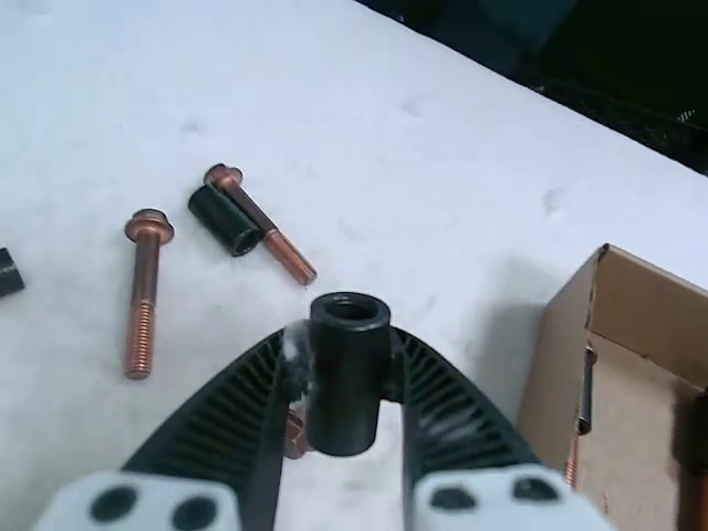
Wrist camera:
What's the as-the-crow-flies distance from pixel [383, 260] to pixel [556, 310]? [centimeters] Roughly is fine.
9

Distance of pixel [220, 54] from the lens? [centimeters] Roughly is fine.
35

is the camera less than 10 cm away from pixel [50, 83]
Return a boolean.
false

